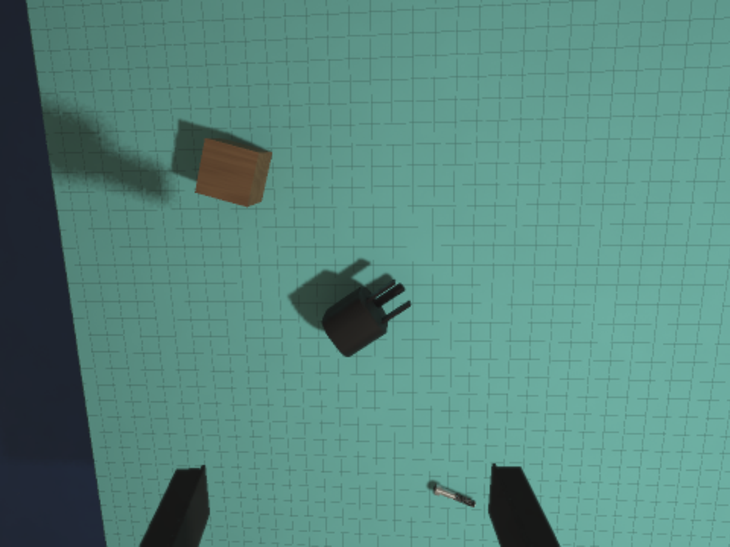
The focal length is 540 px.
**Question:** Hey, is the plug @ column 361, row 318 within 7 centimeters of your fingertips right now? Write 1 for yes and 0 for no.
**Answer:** 0

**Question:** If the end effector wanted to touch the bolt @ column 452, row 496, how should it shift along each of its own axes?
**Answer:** Right: 5.7 centimeters, down: 12.4 centimeters, forward: 15.0 centimeters

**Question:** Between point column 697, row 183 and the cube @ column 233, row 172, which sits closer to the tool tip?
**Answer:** The cube @ column 233, row 172

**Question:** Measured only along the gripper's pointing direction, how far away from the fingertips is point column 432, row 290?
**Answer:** 16.3 centimeters

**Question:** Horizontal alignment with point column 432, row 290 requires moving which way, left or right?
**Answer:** Right

